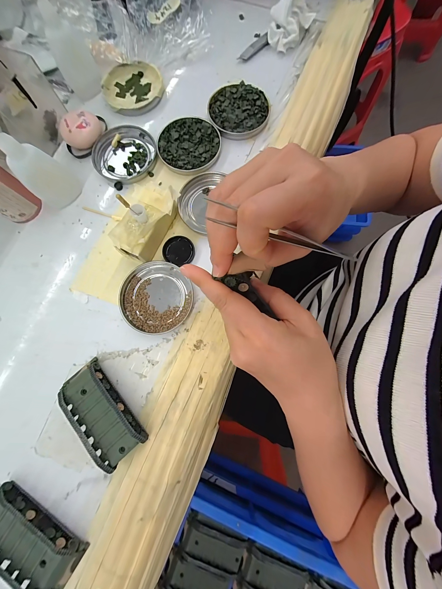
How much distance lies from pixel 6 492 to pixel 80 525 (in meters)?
0.08

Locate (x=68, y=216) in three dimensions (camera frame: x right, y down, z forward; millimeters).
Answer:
(-187, -96, 272)

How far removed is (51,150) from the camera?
0.943 feet

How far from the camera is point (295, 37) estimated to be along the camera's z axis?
0.991 feet

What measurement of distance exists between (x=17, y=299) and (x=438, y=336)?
15.43 inches

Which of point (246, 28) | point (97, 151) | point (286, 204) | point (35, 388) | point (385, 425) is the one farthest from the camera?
point (246, 28)

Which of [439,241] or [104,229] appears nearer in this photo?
[439,241]

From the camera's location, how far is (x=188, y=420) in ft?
0.72

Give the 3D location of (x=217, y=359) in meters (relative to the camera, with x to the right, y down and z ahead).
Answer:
(-0.004, 0.069, 0.234)

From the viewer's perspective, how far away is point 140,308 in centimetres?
24.6

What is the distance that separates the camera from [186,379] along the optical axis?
23.0 centimetres

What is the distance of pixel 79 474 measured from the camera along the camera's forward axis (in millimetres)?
219

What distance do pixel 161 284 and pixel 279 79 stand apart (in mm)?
322

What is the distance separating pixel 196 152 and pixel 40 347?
29.3 cm

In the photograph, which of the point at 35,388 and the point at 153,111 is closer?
the point at 35,388

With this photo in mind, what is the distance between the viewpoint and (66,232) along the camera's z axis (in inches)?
10.60

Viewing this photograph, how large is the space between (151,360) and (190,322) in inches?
2.25

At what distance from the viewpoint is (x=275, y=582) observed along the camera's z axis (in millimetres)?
332

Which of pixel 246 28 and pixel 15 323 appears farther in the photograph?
pixel 246 28

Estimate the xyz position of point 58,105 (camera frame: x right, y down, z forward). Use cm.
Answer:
(-20.1, -23.4, 27.4)

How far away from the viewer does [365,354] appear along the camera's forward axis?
0.18 metres

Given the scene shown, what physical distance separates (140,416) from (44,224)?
9.90 inches

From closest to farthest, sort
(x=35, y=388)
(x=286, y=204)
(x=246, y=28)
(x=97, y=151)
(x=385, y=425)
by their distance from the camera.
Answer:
(x=286, y=204) → (x=385, y=425) → (x=35, y=388) → (x=97, y=151) → (x=246, y=28)
